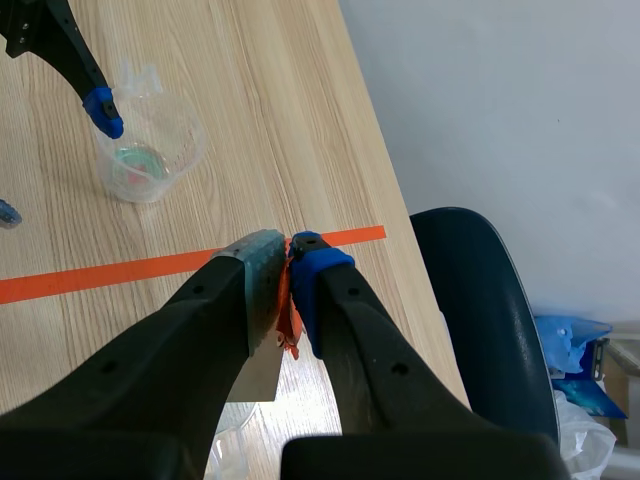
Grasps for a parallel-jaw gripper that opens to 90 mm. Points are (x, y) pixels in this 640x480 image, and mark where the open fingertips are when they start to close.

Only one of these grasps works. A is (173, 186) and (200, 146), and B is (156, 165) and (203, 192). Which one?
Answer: B

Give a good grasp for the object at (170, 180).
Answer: [[163, 156], [212, 163]]

